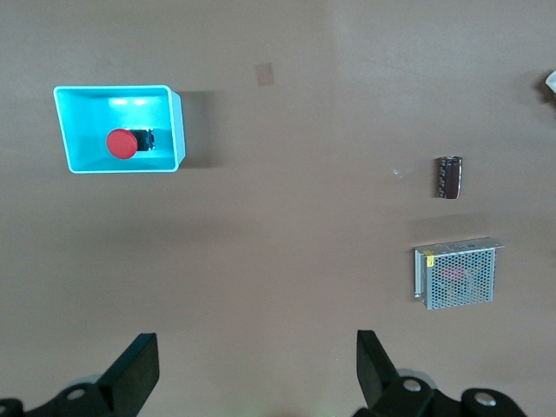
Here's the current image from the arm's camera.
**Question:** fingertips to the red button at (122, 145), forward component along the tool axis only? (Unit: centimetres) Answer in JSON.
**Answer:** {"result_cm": 26.7}

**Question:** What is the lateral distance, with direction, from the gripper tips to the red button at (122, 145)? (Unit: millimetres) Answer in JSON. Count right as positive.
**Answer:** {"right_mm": -188}

